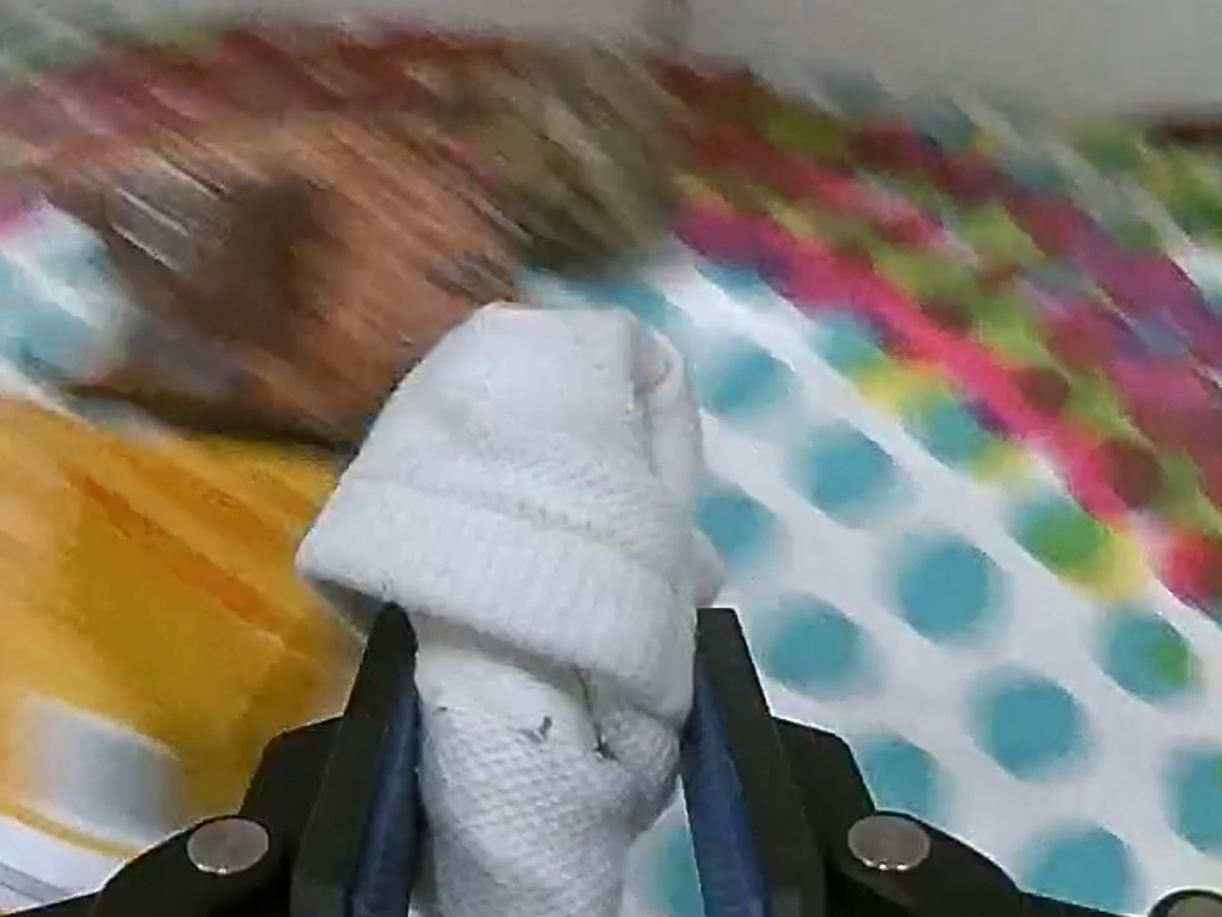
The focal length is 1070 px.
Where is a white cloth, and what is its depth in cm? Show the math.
Position in the image: (523, 488)
Opposite edges: (432, 909), (566, 310)
Apparent size = √((566 − 432)² + (909 − 310)²) = 614 px
Real size ≈ 6.4 cm
Distance = focal length × real size ÷ apparent size = 1070 × 6.4 ÷ 614 = 11.2 cm
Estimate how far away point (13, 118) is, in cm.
37.0
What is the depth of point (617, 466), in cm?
10.6
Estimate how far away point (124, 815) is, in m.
0.14
